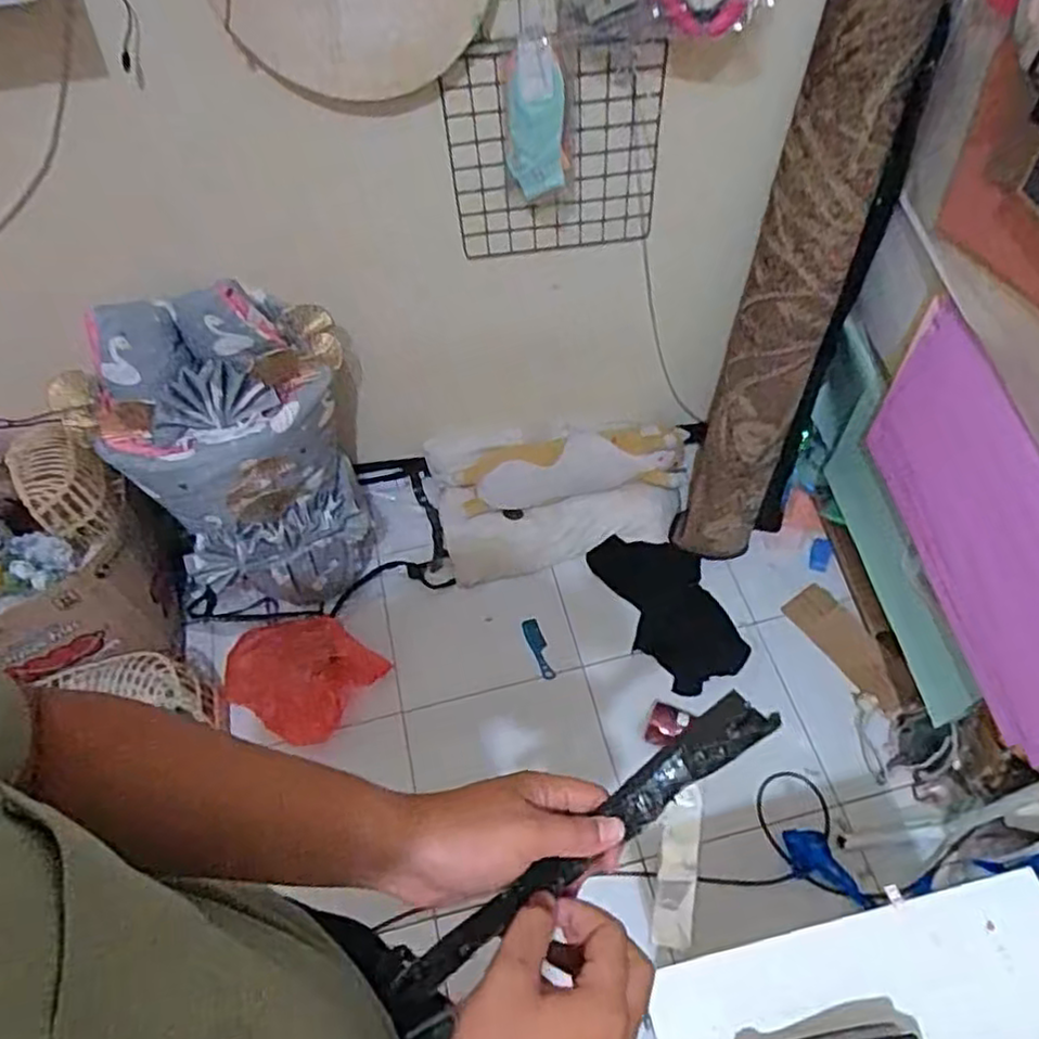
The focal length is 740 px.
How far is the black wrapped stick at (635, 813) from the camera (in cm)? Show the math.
Opposite edges: (392, 987), (754, 709)
Physical size ~ 28.0 cm
Apparent size = sqrt((754 - 392)**2 + (987 - 709)**2) = 456 px
Distance = focal length * physical size / apparent size = 740 * 28.0 / 456 = 45.4 cm
